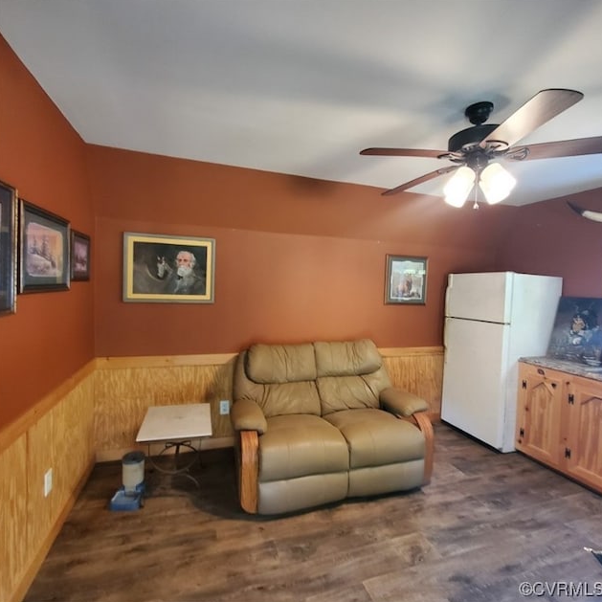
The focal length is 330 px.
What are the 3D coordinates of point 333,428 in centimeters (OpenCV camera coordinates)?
(24, 92, 241)

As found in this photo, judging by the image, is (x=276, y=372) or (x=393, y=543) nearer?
(x=393, y=543)

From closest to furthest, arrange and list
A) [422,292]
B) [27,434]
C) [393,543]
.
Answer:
[27,434]
[393,543]
[422,292]

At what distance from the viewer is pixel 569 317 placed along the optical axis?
10.1ft

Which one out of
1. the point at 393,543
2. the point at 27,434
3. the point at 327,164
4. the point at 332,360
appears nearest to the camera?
the point at 27,434

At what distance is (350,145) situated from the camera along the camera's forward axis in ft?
7.26

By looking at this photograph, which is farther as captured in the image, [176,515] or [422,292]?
[422,292]

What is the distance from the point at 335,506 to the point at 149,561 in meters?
1.18

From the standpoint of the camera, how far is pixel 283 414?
8.81 feet

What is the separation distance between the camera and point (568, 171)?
258 cm

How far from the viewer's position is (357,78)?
1.51 meters

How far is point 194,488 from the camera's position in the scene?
2445 mm

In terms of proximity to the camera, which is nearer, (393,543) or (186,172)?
(393,543)

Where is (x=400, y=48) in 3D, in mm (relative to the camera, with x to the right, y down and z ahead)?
(399, -1011, 1324)

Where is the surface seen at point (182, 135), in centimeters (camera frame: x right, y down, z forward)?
(-76, -106, 212)

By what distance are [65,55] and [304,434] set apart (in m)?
2.36

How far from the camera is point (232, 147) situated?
2277 mm

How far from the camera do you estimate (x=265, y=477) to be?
2.11 meters

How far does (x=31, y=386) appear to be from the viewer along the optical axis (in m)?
1.63

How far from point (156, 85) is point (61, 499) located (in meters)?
2.41

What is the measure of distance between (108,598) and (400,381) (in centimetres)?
293

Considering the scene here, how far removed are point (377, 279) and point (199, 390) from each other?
2.08 meters

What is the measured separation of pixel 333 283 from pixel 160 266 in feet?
5.31
